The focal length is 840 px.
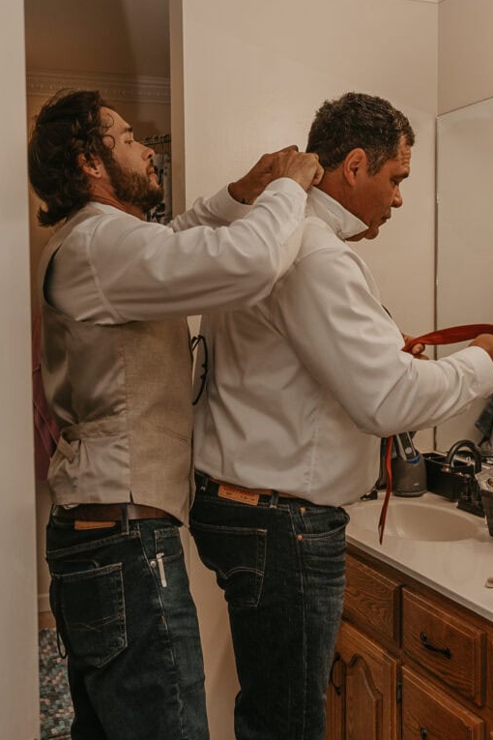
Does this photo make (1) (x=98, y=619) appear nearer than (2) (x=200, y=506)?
Yes

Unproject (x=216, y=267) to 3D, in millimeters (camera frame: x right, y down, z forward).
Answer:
(-44, -149, 1225)

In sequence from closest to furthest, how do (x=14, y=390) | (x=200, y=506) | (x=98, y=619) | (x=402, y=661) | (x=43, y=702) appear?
(x=14, y=390) → (x=98, y=619) → (x=200, y=506) → (x=402, y=661) → (x=43, y=702)

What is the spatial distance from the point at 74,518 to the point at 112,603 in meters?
0.15

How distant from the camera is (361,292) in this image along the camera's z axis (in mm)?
1517

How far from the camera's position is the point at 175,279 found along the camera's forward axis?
123 cm

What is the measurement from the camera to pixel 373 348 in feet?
4.84

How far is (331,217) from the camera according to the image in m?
1.70

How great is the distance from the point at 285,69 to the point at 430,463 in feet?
4.44

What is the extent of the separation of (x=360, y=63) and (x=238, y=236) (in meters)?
1.78

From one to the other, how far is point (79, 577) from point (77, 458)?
7.6 inches

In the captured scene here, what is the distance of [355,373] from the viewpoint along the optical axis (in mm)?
1477

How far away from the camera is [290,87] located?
2693 millimetres

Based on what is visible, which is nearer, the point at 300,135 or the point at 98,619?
the point at 98,619

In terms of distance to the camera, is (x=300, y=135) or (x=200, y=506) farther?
(x=300, y=135)

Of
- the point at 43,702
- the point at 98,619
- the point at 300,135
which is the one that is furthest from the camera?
the point at 43,702

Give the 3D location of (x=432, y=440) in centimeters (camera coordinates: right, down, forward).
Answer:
(65, 25, 295)

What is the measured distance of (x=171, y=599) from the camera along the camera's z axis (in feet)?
4.43

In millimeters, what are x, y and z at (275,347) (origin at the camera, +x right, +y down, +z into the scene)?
(54, -42, 1598)

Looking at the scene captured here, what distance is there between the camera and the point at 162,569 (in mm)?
1356

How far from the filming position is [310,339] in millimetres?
1503

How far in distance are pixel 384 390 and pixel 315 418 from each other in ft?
0.53

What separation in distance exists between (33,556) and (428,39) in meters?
2.61
